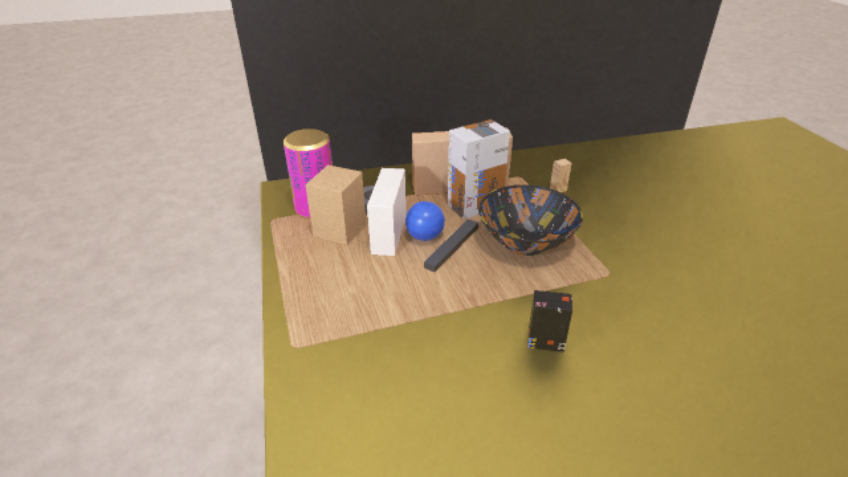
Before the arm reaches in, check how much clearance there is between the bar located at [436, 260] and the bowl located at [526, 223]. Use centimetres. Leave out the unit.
2.6

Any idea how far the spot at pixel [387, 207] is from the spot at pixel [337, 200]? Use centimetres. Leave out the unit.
7.6

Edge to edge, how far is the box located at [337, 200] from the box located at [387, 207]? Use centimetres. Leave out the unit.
2.3

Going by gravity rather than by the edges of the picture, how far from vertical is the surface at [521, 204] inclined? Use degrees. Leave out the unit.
37

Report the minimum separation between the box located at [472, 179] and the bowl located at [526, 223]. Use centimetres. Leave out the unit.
2.3

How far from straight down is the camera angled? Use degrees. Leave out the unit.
54

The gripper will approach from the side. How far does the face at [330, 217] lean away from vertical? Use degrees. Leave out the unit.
0

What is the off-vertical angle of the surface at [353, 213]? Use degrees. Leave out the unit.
0

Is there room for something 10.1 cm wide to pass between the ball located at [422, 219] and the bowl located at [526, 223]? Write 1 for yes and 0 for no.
0

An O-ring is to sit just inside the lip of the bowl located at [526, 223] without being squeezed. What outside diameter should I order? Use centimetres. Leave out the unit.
13.7

